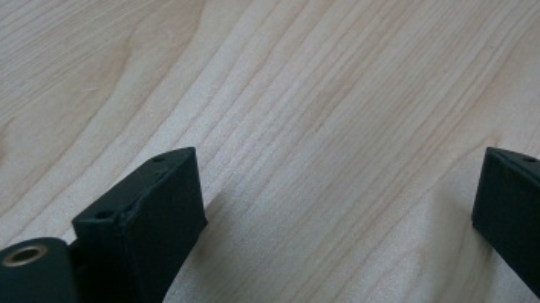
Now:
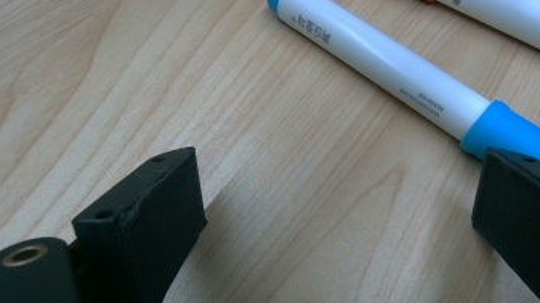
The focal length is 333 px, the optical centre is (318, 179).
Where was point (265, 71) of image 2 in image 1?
[362, 39]
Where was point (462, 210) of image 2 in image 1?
moved
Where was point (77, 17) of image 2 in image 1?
out of view
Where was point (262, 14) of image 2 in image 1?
out of view
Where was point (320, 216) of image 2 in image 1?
[423, 173]
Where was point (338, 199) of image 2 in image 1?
[439, 159]
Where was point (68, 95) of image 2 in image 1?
[178, 52]
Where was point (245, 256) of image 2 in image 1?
[355, 204]
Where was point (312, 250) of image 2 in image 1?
[417, 202]
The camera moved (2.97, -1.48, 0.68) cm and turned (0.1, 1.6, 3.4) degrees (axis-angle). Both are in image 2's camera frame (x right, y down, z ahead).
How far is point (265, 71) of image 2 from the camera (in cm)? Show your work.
Same point in image 1: (362, 39)
Lens distortion: small
Corrected for the turn = (362, 39) rotated by (-0.1, -1.6, -3.4) degrees = (344, 38)
Shift in x = 344 - 265 = 79 px
Pixels from centre = 344 - 318 = 26 px
Depth = (focal length * move right - pixels from centre * move ahead) / shift = (333 * 2.97 - 26 * 0.68) / 79 = (989.01 - 17.68) / 79 = 971.33 / 79 = 12.3 cm
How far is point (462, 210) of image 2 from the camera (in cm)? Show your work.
Same point in image 1: it moved, so can't triangulate
Estimated depth ~ 10.2 cm
